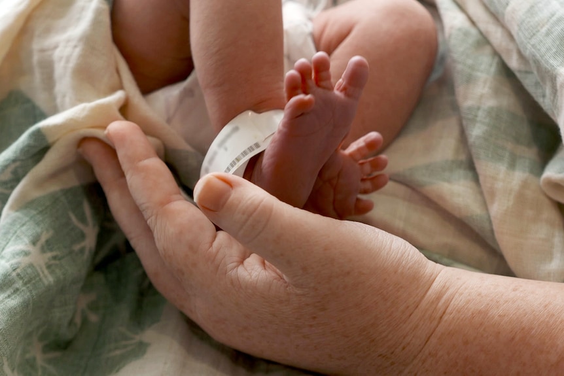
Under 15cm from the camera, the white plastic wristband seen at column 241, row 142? Nope
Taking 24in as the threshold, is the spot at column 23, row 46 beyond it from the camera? Nope
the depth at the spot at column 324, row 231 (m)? 0.307m
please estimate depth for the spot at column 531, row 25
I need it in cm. 37.2cm
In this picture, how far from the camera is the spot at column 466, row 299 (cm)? 32.5cm
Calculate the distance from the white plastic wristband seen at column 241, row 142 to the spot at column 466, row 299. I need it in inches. 4.6in
